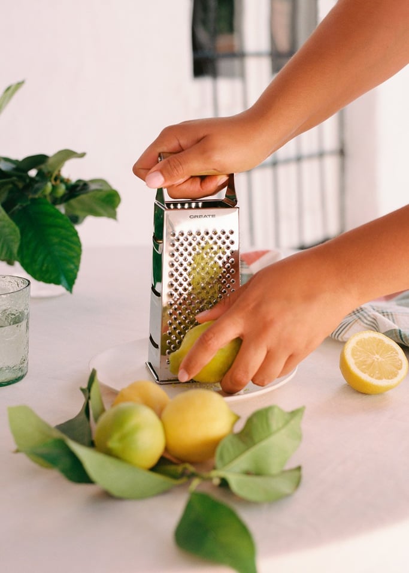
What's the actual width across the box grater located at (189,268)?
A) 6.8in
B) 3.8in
B
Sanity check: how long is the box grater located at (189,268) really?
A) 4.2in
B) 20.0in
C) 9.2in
C
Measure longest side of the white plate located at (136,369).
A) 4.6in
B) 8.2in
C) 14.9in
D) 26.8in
B
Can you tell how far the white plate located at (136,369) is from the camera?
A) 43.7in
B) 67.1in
A
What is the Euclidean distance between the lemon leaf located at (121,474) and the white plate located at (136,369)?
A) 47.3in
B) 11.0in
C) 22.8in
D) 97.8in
B
